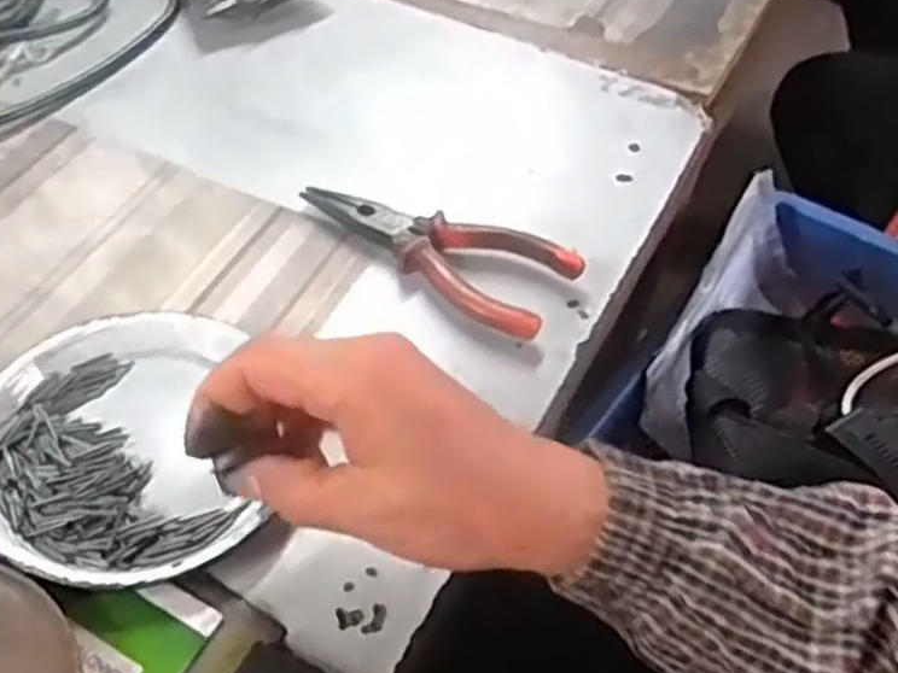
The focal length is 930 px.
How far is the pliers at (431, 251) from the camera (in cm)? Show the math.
Edges: (300, 193), (584, 270)
Physical size parallel to the image plane ≈ 14.7 cm
Size in pixels = sqrt((584 - 300)^2 + (270 - 193)^2) = 294 px
Depth = focal length * physical size / size in pixels = 930 * 14.7 / 294 = 46.5 cm
